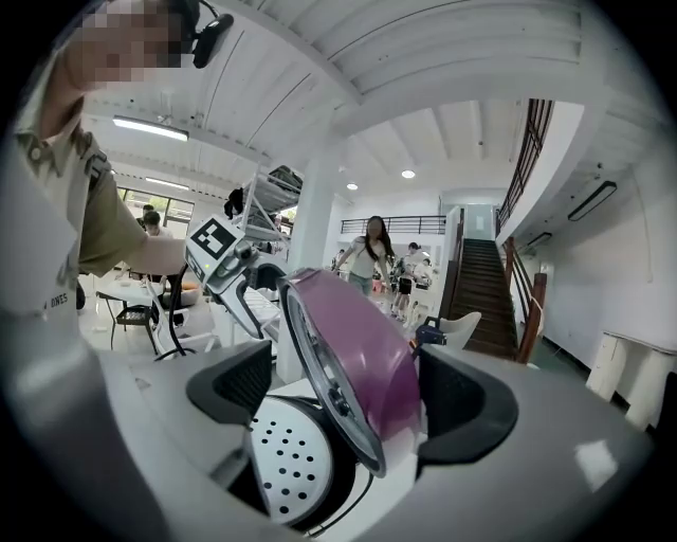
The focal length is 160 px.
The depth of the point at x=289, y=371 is 138cm.
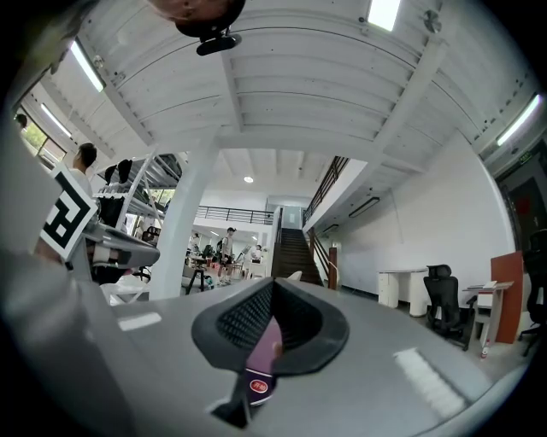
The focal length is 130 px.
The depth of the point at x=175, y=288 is 101cm.
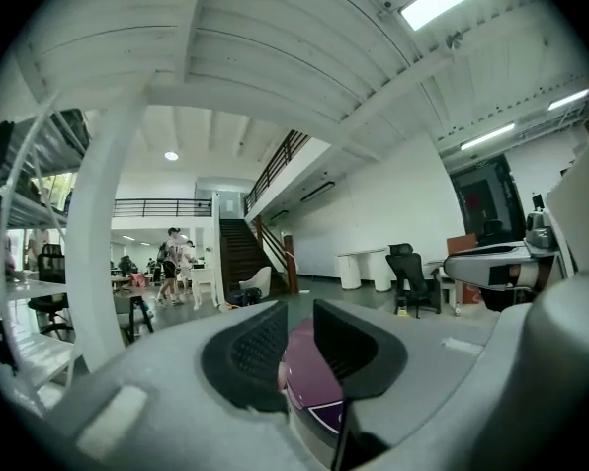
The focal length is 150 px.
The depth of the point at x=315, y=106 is 146cm.
